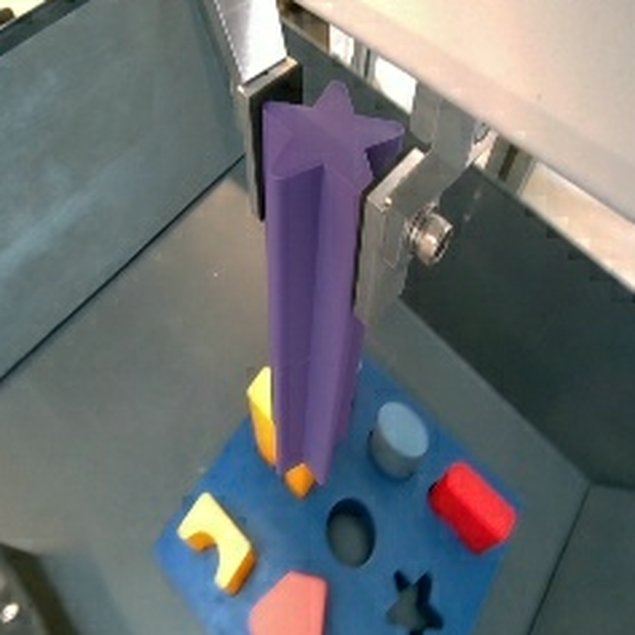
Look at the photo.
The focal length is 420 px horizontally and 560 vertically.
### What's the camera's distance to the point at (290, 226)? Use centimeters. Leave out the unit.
12.7

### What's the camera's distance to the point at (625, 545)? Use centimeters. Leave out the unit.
37.0

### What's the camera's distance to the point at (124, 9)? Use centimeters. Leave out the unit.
49.5

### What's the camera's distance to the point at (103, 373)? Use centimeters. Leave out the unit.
45.6

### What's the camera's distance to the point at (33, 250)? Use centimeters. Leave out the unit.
45.4

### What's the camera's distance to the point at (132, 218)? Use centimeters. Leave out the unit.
50.9

